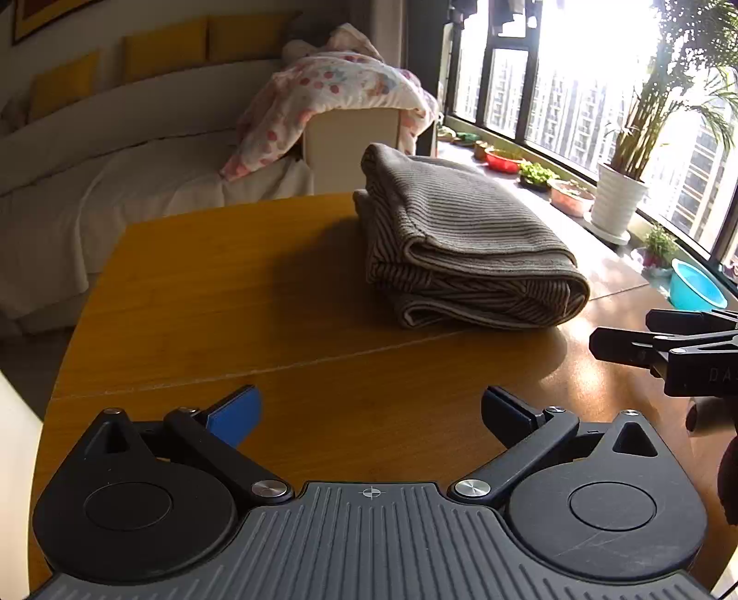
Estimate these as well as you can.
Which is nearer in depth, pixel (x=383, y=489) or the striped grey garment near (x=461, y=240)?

Pretty sure it's pixel (x=383, y=489).

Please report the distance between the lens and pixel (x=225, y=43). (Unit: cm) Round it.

The depth is 101 centimeters.

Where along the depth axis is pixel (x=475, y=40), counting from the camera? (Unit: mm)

Roughly 2743 millimeters from the viewpoint.

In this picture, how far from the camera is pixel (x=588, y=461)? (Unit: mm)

The depth is 60 millimeters.

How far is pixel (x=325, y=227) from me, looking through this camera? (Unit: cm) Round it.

It's 34 centimeters away.

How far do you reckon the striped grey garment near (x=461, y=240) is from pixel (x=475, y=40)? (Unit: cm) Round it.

Close to 388 centimeters.

